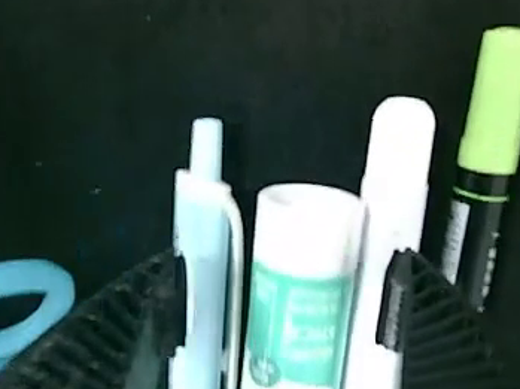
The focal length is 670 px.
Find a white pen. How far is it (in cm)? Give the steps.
Location: (200, 310)
Edge pixels: (182, 332), (239, 334)
Apparent span = √((239 - 182)² + (334 - 332)²) = 57 px
Actual span ≈ 1.2 cm
Distance = focal length × actual span / apparent span = 670 × 1.2 / 57 = 14.1 cm
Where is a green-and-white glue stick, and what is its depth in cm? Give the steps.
Location: (297, 340)
Edge pixels: (245, 363), (343, 373)
Apparent span = √((343 - 245)² + (373 - 363)²) = 99 px
Actual span ≈ 1.9 cm
Distance = focal length × actual span / apparent span = 670 × 1.9 / 99 = 12.9 cm
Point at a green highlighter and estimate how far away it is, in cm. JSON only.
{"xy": [493, 146], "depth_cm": 13.2}
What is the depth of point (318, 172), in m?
0.138
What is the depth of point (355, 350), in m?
0.134
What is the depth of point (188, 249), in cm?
13.0
